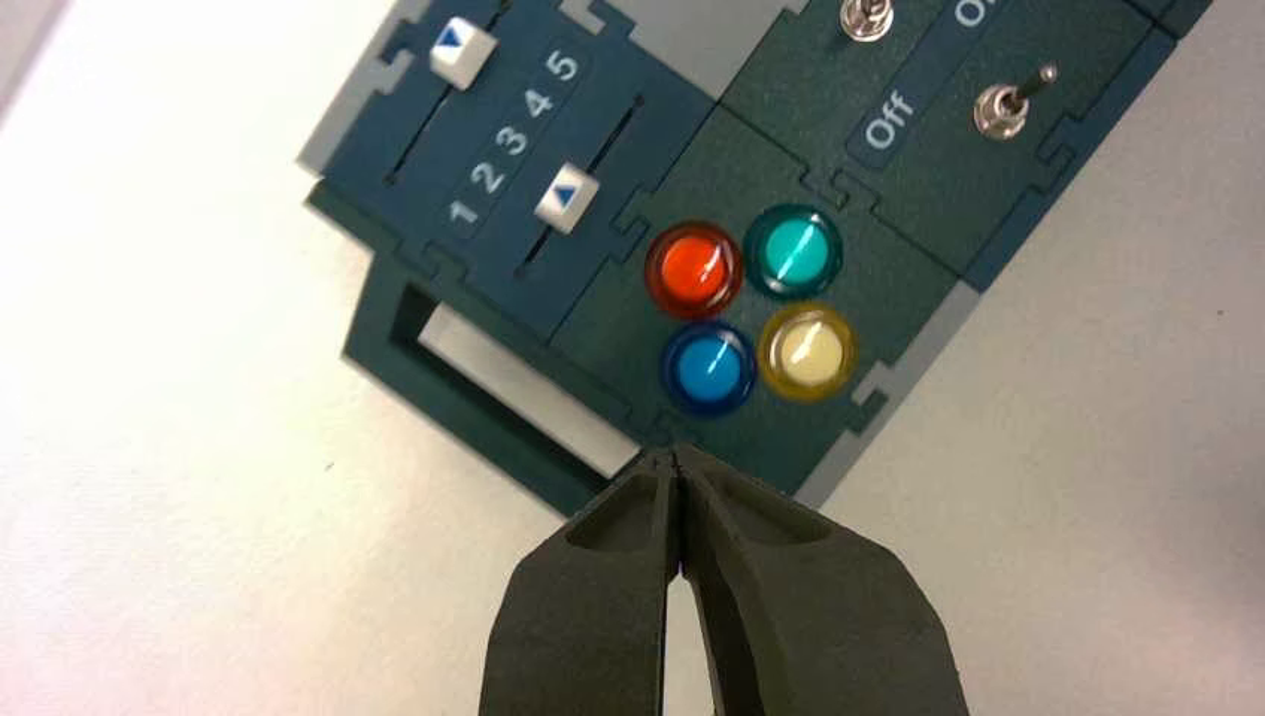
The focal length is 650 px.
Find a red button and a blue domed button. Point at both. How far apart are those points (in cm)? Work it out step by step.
Red button: pixel (691, 261), depth: about 21.1 cm
Blue domed button: pixel (709, 366), depth: about 21.4 cm
Gap across the image: about 3.5 cm
Depth gap = 21.4 - 21.1 = 0.3 cm
Distance = sqrt(gap across the image^2 + depth gap^2) = sqrt(3.5^2 + 0.3^2) = 3.5 cm
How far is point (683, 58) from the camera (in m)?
0.215
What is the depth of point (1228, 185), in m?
0.288
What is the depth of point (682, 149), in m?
0.217
